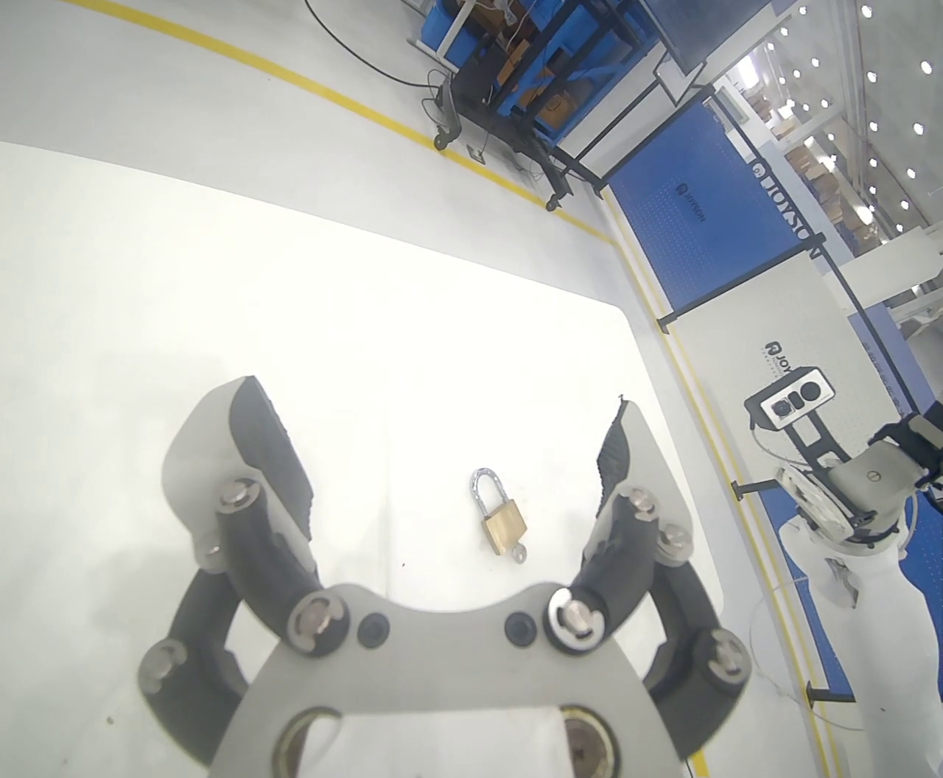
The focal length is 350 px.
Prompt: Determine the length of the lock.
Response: 99 mm

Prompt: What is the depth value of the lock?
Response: 336 mm

